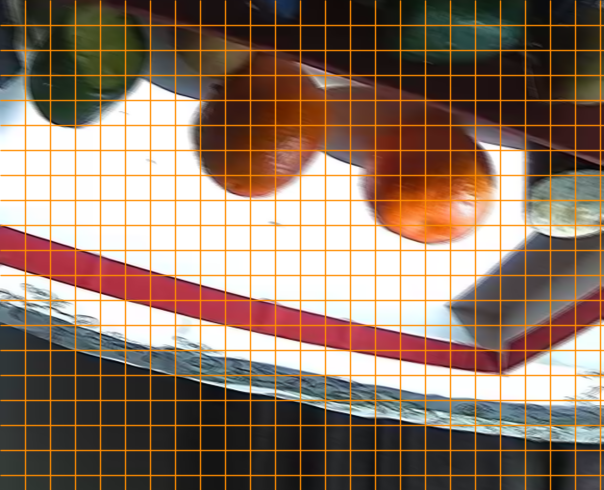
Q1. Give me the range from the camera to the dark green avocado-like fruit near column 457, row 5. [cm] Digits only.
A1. 14.8

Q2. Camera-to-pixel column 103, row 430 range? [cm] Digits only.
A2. 118.9

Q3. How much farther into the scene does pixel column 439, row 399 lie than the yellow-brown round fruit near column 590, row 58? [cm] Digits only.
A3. 36.8

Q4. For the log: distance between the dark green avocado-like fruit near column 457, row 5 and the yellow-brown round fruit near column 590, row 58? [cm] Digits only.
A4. 4.1

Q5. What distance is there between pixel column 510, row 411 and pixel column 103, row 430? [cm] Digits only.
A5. 87.7

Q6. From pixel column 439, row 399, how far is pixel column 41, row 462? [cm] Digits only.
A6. 87.5

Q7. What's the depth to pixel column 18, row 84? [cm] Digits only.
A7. 24.4

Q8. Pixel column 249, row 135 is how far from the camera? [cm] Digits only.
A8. 18.9

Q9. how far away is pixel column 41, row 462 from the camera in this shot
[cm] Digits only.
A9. 110.5

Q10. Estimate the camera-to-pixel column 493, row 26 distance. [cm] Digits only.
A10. 15.3

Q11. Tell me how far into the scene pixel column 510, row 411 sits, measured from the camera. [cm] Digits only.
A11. 54.6

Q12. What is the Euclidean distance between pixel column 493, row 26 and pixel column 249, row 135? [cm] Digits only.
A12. 7.6

